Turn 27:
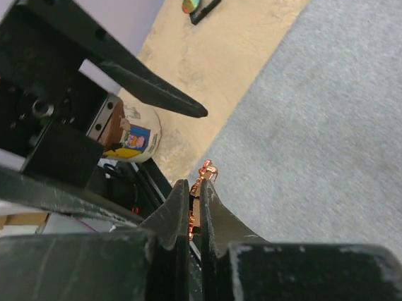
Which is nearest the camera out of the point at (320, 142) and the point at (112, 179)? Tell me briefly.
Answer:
The point at (320, 142), by the look of it.
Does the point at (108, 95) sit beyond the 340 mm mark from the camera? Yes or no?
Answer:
No
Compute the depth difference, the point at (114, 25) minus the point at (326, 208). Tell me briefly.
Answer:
309 mm more distance.
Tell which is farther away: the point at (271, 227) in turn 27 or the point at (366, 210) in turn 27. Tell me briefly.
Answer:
Looks like the point at (271, 227) in turn 27.
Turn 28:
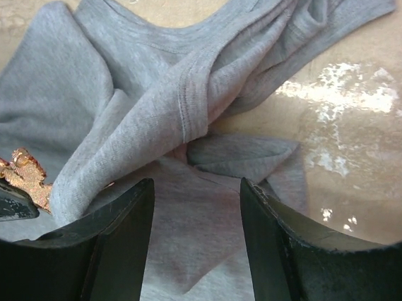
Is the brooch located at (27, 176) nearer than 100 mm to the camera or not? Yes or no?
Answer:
No
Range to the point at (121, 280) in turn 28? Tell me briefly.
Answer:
87 mm.
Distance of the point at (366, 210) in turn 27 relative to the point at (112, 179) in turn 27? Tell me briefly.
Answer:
Around 422 mm.
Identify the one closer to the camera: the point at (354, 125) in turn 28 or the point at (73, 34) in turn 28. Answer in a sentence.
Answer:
I'd say the point at (354, 125) in turn 28.
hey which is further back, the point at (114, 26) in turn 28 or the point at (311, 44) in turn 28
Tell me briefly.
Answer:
The point at (114, 26) in turn 28.
